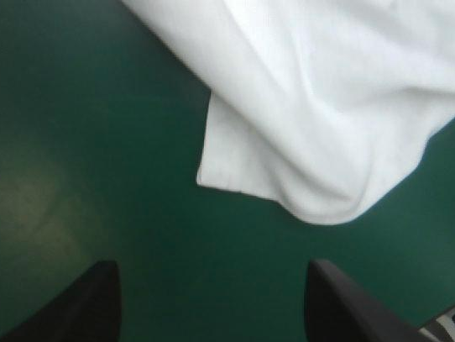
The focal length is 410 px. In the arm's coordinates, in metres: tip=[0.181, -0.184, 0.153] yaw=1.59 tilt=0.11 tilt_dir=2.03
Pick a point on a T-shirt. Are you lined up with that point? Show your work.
T-shirt: at (334, 92)
Spot straight below the gripper: (198, 197)
Gap right in the picture ≈ 0.060 m
Gap up in the picture ≈ 0.047 m
Picture right, in the arm's axes = (cos(yaw), sin(yaw)) = (cos(1.59), sin(1.59)) = (-0.019, 1.000)
Picture up, in the arm's axes = (-sin(yaw), cos(yaw)) = (-1.000, -0.019)
Move = gap right × picture right + gap up × picture up = 0.060 × (-0.019, 1.000) + 0.047 × (-1.000, -0.019) = (-0.048, 0.059) m
Goal = tip + move = (0.181, -0.184) + (-0.048, 0.059) = (0.133, -0.125) m
Length of the move = √((-0.048)² + 0.059²) = 0.076 m
Lined up (within 0.02 m)? 0.076 ≥ 0.02, so no
